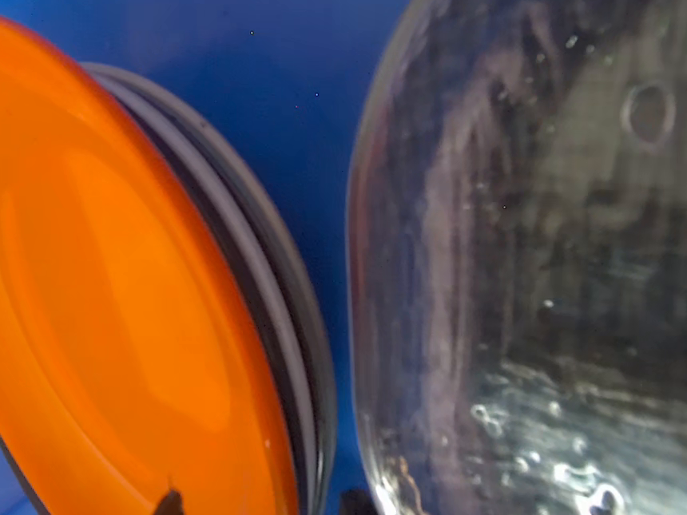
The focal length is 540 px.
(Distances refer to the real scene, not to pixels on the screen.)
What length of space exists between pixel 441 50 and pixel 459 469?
0.072m

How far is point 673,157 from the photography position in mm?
80

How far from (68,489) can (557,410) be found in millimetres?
149

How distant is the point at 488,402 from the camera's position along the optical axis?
10.4 centimetres

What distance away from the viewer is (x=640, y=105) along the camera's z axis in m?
0.078

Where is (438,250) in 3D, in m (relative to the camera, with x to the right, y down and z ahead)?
(0.015, -0.002, 0.093)

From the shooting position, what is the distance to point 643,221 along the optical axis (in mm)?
86

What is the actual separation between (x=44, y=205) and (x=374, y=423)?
10.4 cm

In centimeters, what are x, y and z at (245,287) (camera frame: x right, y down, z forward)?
(-2.0, 0.5, 10.5)

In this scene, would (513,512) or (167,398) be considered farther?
(167,398)

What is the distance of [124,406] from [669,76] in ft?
0.487

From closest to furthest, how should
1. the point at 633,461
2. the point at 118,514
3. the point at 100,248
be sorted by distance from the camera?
the point at 633,461
the point at 100,248
the point at 118,514

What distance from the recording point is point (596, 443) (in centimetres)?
10.2

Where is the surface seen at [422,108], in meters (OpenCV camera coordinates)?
(0.011, -0.021, 0.084)

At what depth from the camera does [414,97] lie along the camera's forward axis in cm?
8.3

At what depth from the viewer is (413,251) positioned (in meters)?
0.094

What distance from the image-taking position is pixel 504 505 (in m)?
0.110

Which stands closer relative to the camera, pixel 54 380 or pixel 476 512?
pixel 476 512

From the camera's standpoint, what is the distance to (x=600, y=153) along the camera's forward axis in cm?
8.3

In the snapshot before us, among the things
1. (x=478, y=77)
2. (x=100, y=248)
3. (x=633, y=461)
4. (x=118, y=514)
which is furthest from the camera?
(x=118, y=514)

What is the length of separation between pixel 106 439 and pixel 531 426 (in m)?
0.125

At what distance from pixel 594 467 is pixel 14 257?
0.511 feet

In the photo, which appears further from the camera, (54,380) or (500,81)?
(54,380)
